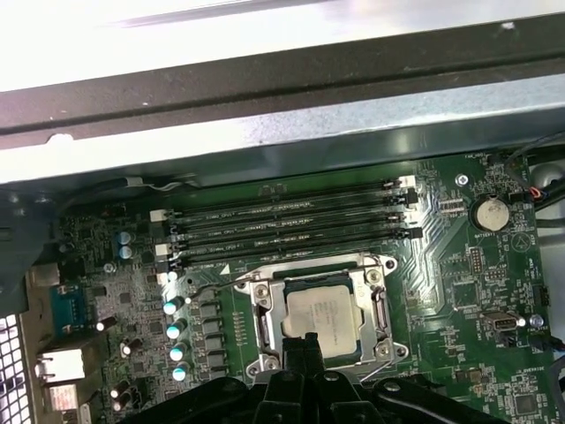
Q1. what depth is the coin battery at x=490, y=212 at
A1. about 21.4cm

Q2. Quick check: how far is the spot at x=126, y=389 from the spot at x=500, y=224?
A2. about 25.4cm

Q3. Depth estimate for the spot at x=131, y=195, please.
A3. about 21.3cm

Q4. the spot at x=364, y=43 or the spot at x=106, y=26 nearer to camera
A4. the spot at x=364, y=43

Q5. How far away does the spot at x=500, y=224 sit from the point where this was shot?
A5. about 21.3cm

Q6. Depth reading at the spot at x=172, y=242?
A6. about 20.9cm

